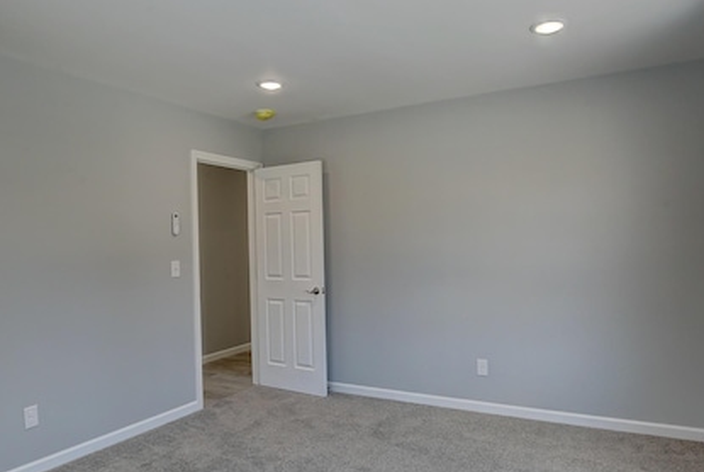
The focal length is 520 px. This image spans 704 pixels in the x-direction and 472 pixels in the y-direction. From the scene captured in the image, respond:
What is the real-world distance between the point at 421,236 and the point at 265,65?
5.94 feet

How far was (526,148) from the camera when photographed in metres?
3.80

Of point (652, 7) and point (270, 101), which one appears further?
point (270, 101)

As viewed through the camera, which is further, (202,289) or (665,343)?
(202,289)

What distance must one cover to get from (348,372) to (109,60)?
9.91 ft

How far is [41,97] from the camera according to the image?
3.13 m

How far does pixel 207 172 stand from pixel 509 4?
4300 mm

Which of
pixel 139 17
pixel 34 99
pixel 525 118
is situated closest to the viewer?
pixel 139 17

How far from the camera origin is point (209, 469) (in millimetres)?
3004

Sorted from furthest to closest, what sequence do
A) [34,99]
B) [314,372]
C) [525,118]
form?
[314,372]
[525,118]
[34,99]

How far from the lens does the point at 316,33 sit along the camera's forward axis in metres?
2.77

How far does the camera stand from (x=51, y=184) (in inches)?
124

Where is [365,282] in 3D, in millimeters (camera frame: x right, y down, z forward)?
(116, 407, 4463)

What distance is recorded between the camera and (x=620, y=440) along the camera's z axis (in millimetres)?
3337

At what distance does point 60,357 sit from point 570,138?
3644 mm

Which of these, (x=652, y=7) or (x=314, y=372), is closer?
(x=652, y=7)

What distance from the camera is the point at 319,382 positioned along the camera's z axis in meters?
4.46

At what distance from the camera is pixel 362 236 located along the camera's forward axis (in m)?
4.47

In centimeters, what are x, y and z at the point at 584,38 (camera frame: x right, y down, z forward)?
(129, -109, 292)

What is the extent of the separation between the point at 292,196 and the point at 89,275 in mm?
1858

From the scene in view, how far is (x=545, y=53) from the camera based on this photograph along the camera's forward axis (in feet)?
10.3

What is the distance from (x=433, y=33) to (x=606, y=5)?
0.83 meters

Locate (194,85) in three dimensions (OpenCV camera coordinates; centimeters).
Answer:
(-108, -103, 358)
